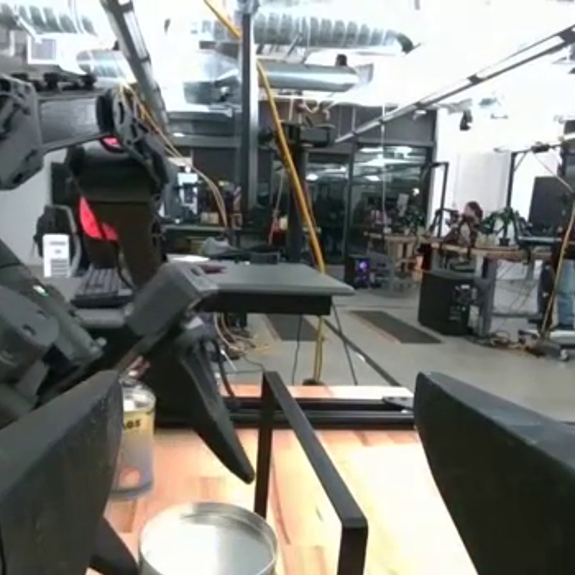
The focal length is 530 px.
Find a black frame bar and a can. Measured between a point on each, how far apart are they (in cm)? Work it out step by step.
Black frame bar: pixel (349, 508), depth ≈ 21.7 cm
Can: pixel (206, 541), depth ≈ 26.6 cm
Gap in the image plane ≈ 7.0 cm
Depth gap = 26.6 - 21.7 = 4.9 cm
Distance = √(gap in the image plane² + depth gap²) = √(7.0² + 4.9²) = 8.5 cm
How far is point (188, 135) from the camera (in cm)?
491.9
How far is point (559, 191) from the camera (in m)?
3.719
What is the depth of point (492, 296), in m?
4.276
